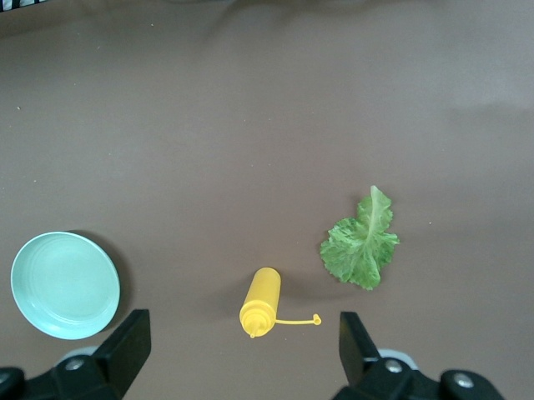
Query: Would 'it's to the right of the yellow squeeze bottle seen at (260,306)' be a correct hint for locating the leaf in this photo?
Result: yes
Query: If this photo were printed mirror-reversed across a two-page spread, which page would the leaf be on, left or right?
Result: left
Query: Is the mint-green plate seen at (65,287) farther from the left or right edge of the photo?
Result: right
